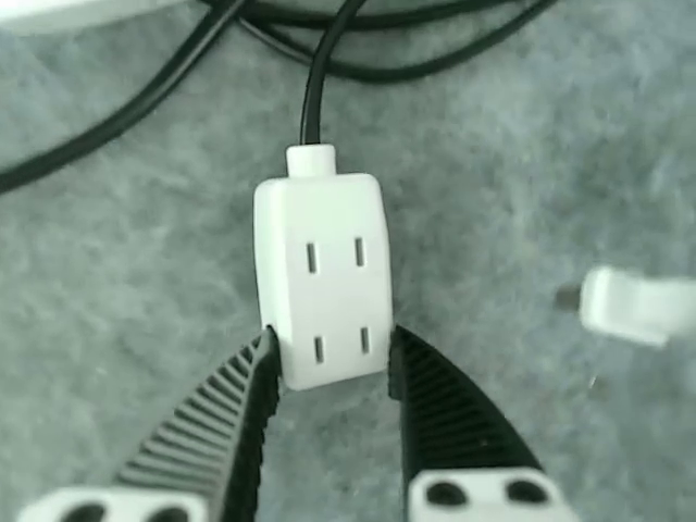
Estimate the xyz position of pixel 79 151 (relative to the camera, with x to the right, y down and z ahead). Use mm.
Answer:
(-61, -25, 114)

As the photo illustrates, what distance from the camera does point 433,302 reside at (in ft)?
0.451

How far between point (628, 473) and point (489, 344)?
0.067 meters

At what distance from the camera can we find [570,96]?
13.8cm

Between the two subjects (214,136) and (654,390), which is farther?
(654,390)

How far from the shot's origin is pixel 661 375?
0.154 metres

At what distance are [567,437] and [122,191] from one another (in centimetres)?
14.4

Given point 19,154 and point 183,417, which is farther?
point 19,154

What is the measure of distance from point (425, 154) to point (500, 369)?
0.216 ft

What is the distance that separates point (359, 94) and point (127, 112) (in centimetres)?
5.6

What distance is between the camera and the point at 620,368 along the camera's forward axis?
0.497 ft

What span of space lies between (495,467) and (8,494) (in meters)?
0.121

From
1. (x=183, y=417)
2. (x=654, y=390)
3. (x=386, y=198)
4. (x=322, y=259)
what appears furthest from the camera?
(x=654, y=390)

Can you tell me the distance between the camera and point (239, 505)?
77 mm

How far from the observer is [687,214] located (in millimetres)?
149

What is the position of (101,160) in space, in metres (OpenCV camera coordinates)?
(-0.058, -0.024, 0.118)

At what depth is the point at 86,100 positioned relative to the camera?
116 mm

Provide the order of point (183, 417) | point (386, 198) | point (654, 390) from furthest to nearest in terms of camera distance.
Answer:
point (654, 390), point (386, 198), point (183, 417)

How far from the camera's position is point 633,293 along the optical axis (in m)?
0.108

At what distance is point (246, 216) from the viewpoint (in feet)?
0.412

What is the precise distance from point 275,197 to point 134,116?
0.040m

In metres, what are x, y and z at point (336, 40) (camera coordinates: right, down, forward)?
(-0.002, -0.055, 0.122)

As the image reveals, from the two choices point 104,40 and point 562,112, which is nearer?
point 104,40
